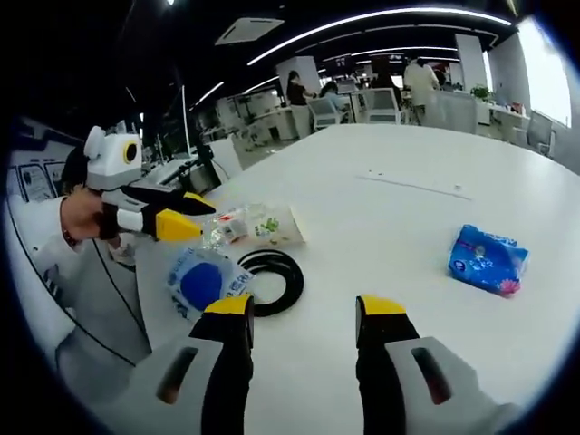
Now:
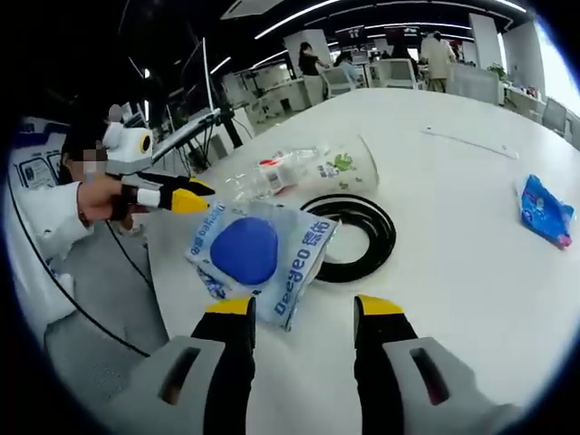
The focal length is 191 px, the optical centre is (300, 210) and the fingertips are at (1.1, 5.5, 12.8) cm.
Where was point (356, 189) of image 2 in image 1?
[284, 244]
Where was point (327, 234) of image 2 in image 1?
[245, 284]
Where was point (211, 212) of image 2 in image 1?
[183, 254]
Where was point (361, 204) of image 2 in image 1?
[284, 257]
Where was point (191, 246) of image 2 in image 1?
[168, 278]
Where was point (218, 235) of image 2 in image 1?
[186, 273]
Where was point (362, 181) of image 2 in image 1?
[288, 239]
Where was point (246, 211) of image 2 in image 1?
[206, 257]
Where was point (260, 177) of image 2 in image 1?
[217, 229]
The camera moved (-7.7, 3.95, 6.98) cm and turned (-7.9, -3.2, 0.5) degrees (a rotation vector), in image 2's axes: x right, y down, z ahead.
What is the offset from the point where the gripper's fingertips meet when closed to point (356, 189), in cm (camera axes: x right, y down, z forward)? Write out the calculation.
Match in image 1: (284, 244)
Lens distortion: small
Without the rotation = (284, 244) rotated by (7.9, 3.2, -0.5) degrees = (295, 217)
Disparity in x = 295 - 356 = -61 px
Pixels from centre = 295 - 300 = -5 px
Depth = (focal length * move right - pixels from centre * move ahead) / disparity = (191 * (-7.7) - (-5) * 6.98) / (-61) = (-1470.7 - (-34.9)) / (-61) = -1435.8 / (-61) = 23.5 cm
Right of the camera ~ 7.1 cm
Down from the camera ~ -2.7 cm
From the fingertips = (right, down, depth) - fingertips = (7.1, -2.7, 23.5) - (1.1, 5.5, 12.8) = (6.0, -8.2, 10.7) cm
Is that point where the fingertips would close? no
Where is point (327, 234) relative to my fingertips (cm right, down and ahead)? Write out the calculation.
Match in image 1: (245, 284)
Lens distortion: too large to triangulate
Depth ~ 15.5 cm
Right of the camera = (x - centre x) * depth / focal length = (327 - 300) * 15.5 / 191 = 2.2 cm
Down from the camera = (y - centre y) * depth / focal length = (234 - 210) * 15.5 / 191 = 1.9 cm
From the fingertips = (right, down, depth) - fingertips = (2.2, 1.9, 15.5) - (1.1, 5.5, 12.8) = (1.1, -3.6, 2.7) cm
Is that point where the fingertips would close? no
